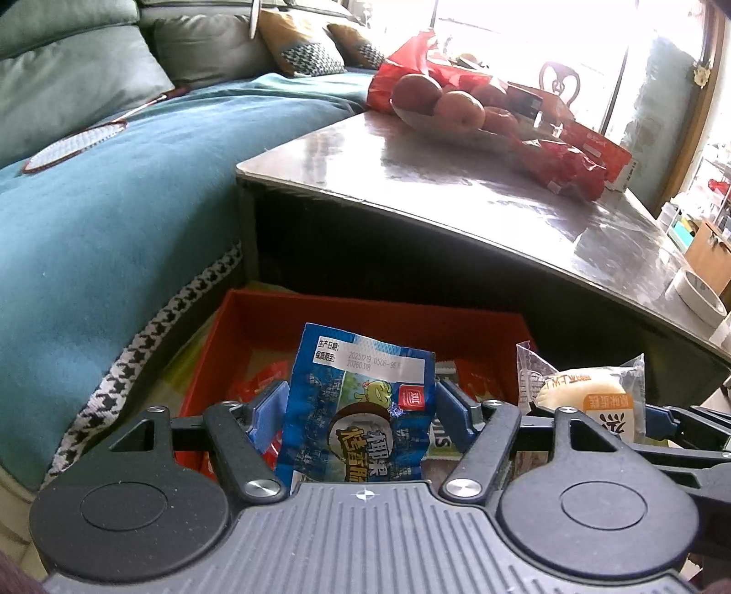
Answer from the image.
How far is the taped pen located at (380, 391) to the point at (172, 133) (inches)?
The camera can't see the taped pen from here.
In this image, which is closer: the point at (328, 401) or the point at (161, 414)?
I'd say the point at (161, 414).
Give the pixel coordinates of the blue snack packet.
(361, 402)
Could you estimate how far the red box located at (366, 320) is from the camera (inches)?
Around 12.1 inches.
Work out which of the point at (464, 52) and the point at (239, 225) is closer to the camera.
The point at (239, 225) is nearer.
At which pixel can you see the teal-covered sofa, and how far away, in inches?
(92, 206), 8.3 inches
